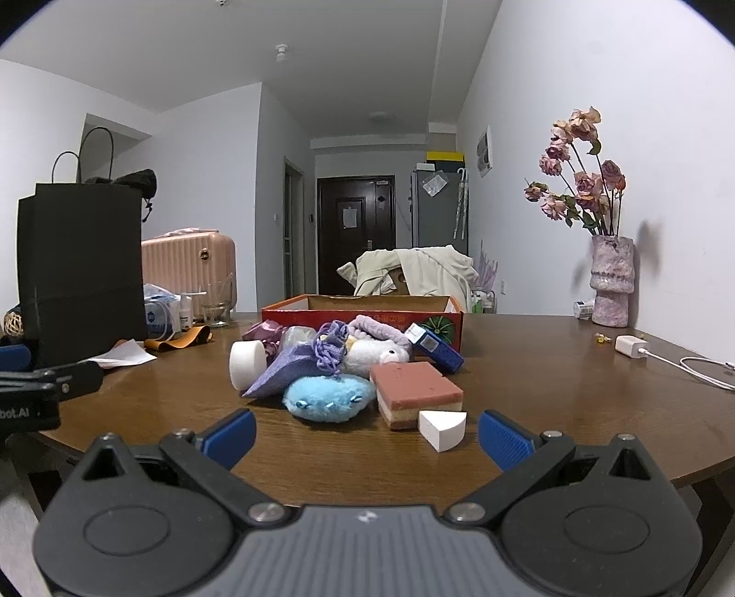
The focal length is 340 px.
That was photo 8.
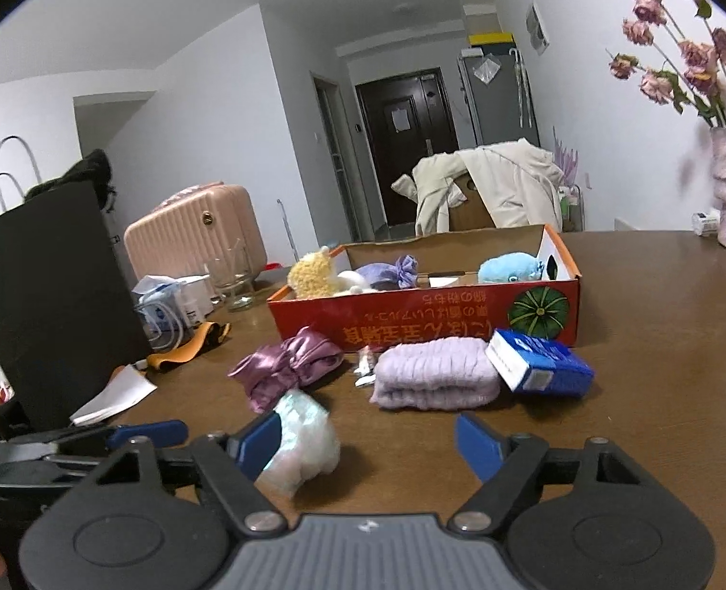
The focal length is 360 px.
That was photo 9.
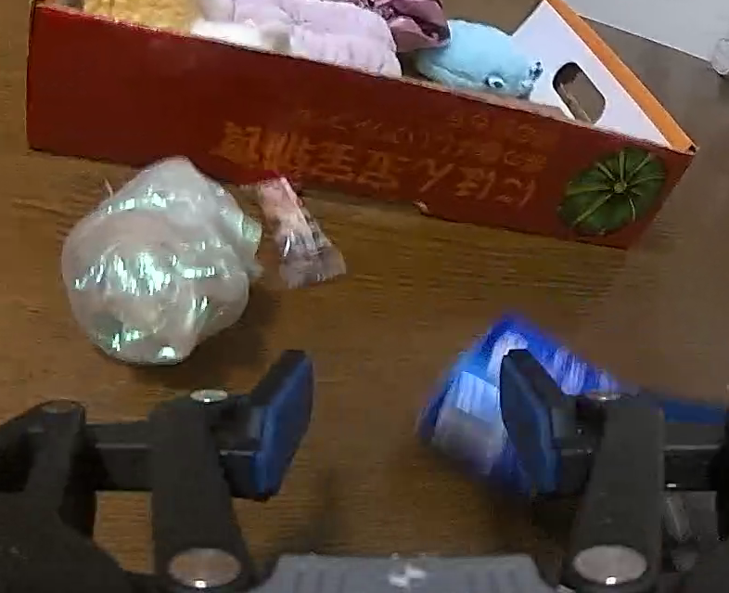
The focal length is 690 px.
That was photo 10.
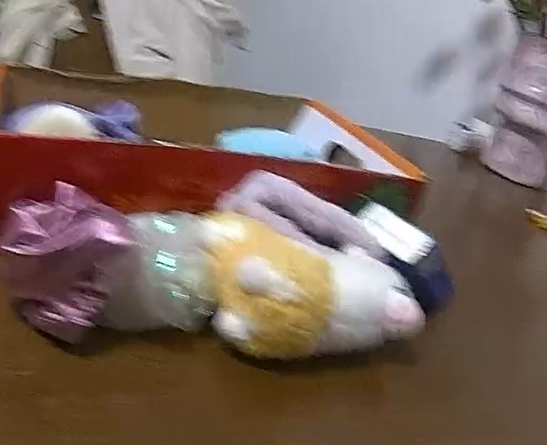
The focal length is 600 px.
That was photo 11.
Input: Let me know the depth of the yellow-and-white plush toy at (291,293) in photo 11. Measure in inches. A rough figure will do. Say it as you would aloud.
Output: eleven inches
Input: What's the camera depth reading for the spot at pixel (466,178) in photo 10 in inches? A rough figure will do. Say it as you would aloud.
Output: twelve inches
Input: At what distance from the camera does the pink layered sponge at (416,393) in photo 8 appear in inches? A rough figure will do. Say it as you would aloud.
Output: twelve inches
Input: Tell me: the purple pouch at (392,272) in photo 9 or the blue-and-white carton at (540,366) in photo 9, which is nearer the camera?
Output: the blue-and-white carton
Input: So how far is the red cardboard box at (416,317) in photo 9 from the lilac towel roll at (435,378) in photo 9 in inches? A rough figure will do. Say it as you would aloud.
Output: four inches
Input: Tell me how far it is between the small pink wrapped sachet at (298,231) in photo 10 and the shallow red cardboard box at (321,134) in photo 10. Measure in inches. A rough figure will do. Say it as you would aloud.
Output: two inches
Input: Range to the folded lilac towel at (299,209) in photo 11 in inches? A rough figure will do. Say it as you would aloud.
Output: fourteen inches
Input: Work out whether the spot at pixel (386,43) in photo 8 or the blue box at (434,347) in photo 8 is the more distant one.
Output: the spot at pixel (386,43) in photo 8
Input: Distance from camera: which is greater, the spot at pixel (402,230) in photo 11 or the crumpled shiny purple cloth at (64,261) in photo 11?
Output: the spot at pixel (402,230) in photo 11
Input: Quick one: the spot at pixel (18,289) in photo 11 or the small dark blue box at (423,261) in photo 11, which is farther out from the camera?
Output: the small dark blue box at (423,261) in photo 11
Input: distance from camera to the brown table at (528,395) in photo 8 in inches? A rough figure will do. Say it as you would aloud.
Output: fourteen inches
